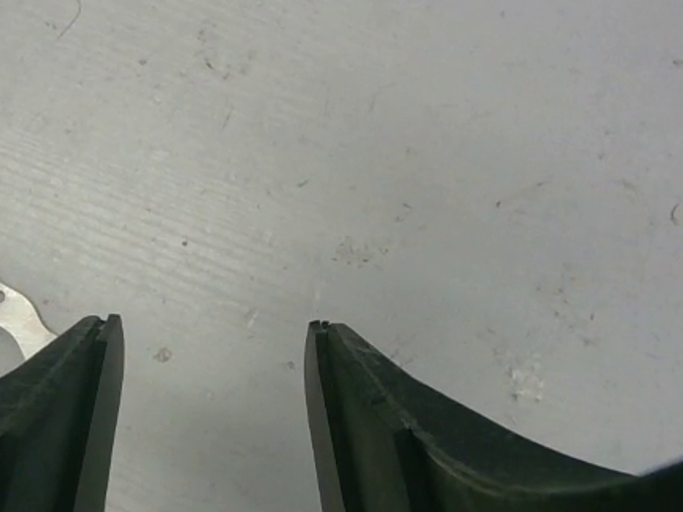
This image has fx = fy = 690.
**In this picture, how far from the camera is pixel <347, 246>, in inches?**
~9.7 in.

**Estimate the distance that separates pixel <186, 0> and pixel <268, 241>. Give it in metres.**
~0.095 m.

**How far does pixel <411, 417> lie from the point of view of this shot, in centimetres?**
~9.2 cm.

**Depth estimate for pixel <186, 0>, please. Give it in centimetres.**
~24.8 cm.

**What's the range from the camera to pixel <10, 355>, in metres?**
~0.218 m.

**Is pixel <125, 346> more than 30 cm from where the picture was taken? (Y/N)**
N.

